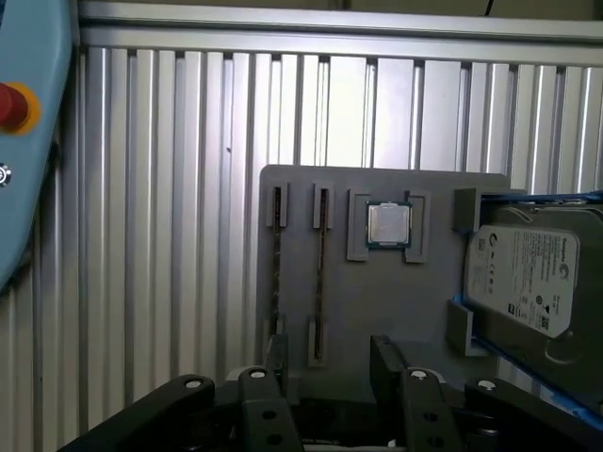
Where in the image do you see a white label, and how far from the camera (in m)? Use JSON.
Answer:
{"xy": [528, 283], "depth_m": 0.225}

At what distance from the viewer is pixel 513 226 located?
24.1cm

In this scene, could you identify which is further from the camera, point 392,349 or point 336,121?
point 336,121

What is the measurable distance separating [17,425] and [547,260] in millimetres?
431

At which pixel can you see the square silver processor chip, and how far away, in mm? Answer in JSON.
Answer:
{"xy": [388, 225], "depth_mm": 296}

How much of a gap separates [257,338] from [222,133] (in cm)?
17.4

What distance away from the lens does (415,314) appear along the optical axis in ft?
1.023

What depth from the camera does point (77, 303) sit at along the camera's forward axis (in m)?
0.314

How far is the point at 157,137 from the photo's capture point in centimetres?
30.8

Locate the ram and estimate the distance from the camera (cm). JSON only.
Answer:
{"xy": [320, 273], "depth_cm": 30.5}

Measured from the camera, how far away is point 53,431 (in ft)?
1.055

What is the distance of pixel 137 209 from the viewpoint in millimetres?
310

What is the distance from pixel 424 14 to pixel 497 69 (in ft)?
0.250

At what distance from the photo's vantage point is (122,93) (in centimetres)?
30.6

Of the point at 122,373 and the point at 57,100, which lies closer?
the point at 57,100

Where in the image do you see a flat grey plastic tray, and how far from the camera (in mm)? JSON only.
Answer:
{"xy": [377, 312], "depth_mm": 311}

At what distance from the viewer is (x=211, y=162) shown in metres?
0.309

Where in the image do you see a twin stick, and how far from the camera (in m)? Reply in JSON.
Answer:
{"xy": [275, 273], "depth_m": 0.307}

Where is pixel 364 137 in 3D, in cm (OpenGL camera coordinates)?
(5.1, 7.6, -30.8)

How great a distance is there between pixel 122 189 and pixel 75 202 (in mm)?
42

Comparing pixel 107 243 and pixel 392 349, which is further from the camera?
pixel 107 243

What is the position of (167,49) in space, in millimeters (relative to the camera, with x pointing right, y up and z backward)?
(-111, 149, -305)
